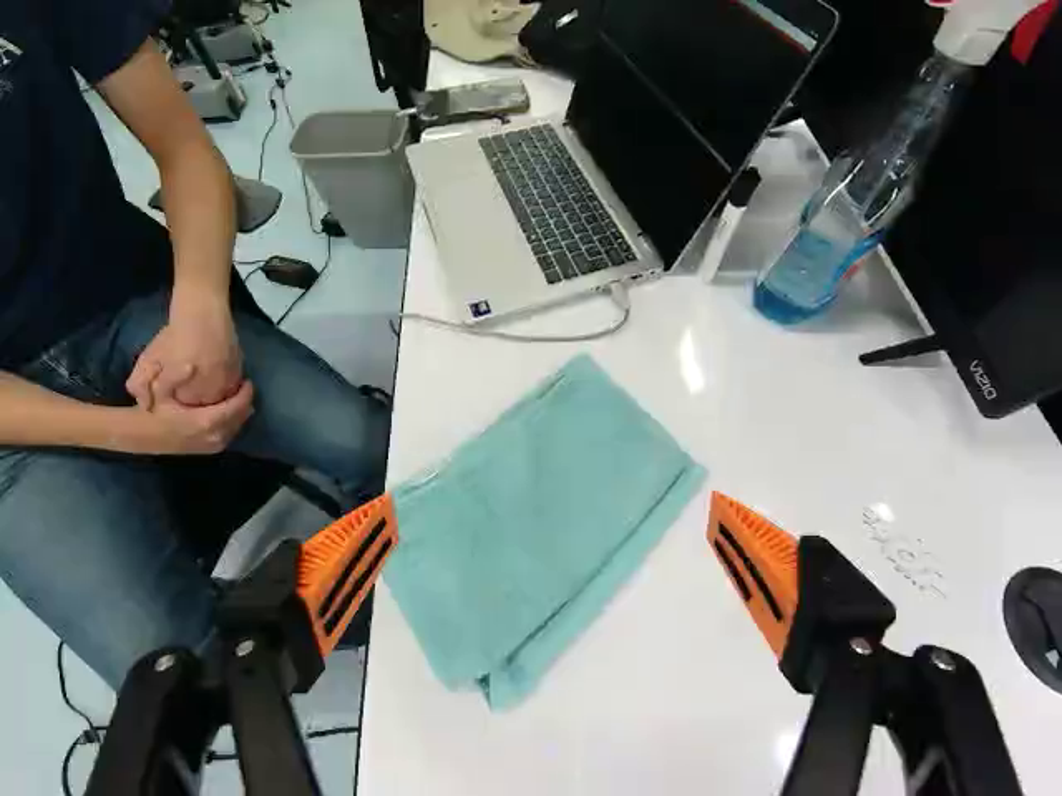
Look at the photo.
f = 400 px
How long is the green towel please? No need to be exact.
235 mm or so.
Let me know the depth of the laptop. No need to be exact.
Roughly 460 mm.
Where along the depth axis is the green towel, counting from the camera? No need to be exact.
It's roughly 290 mm from the lens.
